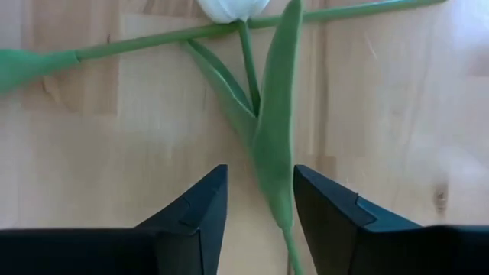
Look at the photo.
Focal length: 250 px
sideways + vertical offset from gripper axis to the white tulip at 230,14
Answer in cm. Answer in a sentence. The in-plane displacement from the gripper axis to the white tulip at 230,14 amounts to 1.6 centimetres to the left and 6.8 centimetres up.
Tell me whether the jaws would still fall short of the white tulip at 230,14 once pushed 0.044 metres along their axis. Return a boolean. False
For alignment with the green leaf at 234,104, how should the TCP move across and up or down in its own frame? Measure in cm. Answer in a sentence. Aligning the claw with the green leaf at 234,104 in the gripper frame takes 1.4 centimetres to the left and 3.0 centimetres up.
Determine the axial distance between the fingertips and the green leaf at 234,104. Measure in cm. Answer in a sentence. The approach-axis offset between the TCP and the green leaf at 234,104 is 1.4 centimetres.
